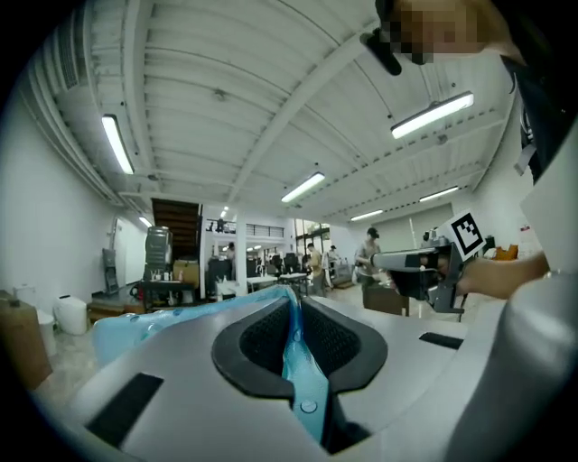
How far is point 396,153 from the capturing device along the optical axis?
1918 mm

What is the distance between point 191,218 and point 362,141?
457.7cm

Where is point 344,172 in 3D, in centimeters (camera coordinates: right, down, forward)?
(111.5, -124.4, 271.8)

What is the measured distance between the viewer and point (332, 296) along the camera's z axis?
4.12 metres

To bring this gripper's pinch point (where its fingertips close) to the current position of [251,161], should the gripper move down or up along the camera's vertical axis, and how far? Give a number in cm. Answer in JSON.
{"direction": "up", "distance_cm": 115.8}

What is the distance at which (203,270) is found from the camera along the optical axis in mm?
2953

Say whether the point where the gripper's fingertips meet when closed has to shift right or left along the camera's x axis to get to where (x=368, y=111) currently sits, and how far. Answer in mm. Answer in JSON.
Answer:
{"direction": "right", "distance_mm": 979}

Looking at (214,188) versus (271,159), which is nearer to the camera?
(271,159)

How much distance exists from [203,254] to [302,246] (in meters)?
4.01

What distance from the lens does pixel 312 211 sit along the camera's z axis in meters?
4.86

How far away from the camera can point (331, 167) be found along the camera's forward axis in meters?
2.54

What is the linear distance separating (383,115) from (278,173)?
2062mm

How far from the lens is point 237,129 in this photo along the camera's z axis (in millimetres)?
1555

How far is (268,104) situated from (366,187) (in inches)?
118.80

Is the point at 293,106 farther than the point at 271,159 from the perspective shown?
No

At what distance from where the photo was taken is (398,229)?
485.5 centimetres

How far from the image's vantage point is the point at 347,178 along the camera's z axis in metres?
2.79

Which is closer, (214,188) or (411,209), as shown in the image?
(214,188)

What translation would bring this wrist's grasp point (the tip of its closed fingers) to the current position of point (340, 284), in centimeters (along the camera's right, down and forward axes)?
(190.5, 214.5, 505.6)

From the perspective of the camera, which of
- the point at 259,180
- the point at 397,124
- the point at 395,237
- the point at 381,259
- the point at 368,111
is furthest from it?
the point at 395,237

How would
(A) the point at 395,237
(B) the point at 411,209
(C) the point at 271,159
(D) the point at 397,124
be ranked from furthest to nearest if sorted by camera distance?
(A) the point at 395,237
(B) the point at 411,209
(C) the point at 271,159
(D) the point at 397,124

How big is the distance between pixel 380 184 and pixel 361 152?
5.046 ft

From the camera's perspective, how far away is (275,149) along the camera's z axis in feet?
6.60

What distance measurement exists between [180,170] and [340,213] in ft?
16.41

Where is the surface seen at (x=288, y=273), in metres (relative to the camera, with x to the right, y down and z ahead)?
(-0.144, 1.530, 4.684)

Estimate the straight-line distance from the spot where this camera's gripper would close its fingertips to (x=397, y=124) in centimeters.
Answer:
206.0

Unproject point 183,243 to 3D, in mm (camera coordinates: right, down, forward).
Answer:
(-3410, 400, 3628)
